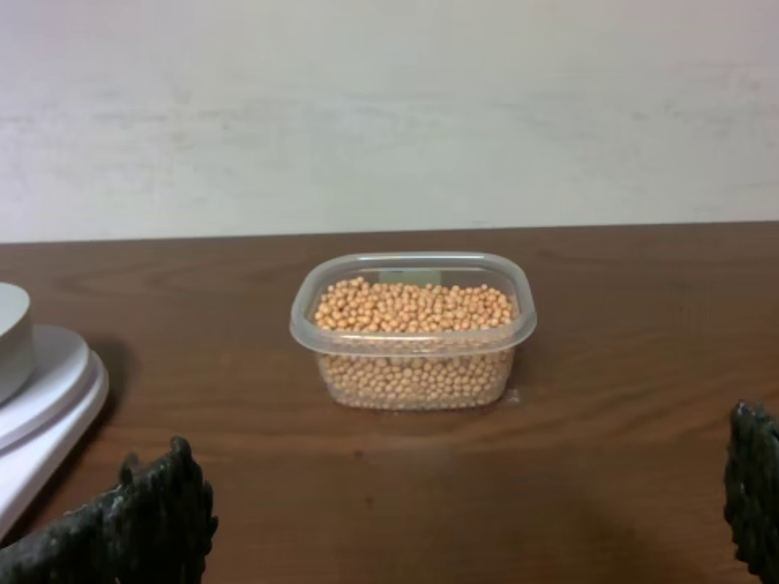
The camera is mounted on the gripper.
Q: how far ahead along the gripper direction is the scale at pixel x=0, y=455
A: 6.2 inches
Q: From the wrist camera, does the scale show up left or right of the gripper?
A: left
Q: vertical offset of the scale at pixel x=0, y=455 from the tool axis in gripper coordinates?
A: down 5.5 inches
